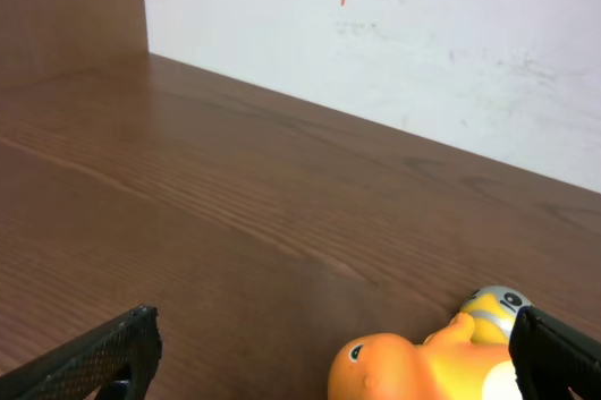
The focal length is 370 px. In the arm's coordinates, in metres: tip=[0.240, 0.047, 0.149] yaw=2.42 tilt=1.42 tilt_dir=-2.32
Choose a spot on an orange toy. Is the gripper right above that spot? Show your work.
Orange toy: at (387, 369)
Going straight down, the gripper lands: below the picture
Offset right in the picture ≈ 0.053 m
Offset up in the picture ≈ 0.049 m
Picture right, in the arm's axes = (cos(yaw), sin(yaw)) = (cos(2.42), sin(2.42)) = (-0.751, 0.661)
Picture up, in the arm's axes = (-sin(yaw), cos(yaw)) = (-0.661, -0.751)
Move = offset right × picture right + offset up × picture up = 0.053 × (-0.751, 0.661) + 0.049 × (-0.661, -0.751) = (-0.072, -0.002) m
New position = tip + move = (0.240, 0.047) + (-0.072, -0.002) = (0.168, 0.045) m
Distance to move = √((-0.072)² + (-0.002)²) = 0.072 m
Lined up (within 0.02 m)? 0.072 ≥ 0.02, so no
